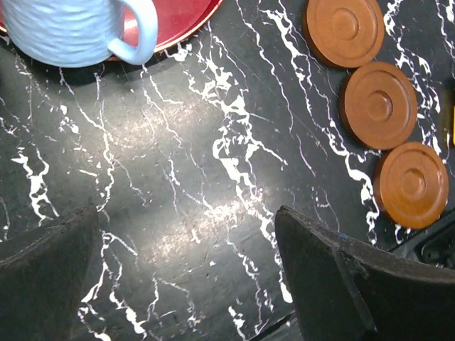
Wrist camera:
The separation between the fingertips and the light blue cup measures 17 centimetres.
